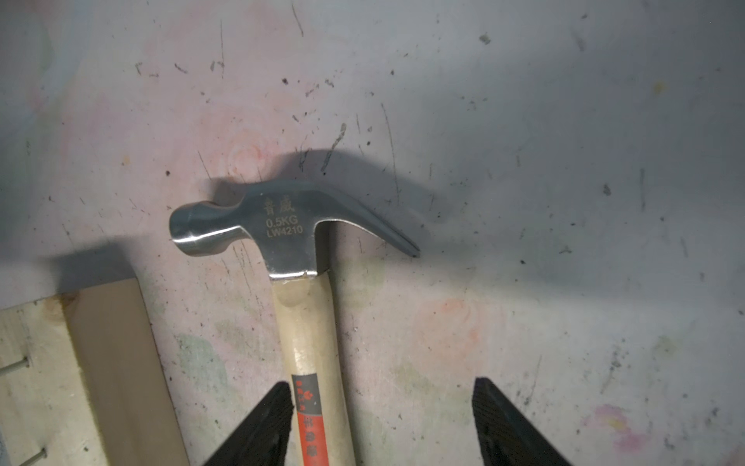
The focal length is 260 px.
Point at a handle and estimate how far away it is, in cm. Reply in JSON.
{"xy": [304, 305], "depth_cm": 13.9}
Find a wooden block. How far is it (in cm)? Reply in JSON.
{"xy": [86, 405], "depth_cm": 14.6}
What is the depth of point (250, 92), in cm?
15.9
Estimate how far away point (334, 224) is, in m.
0.155
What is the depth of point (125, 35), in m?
0.172
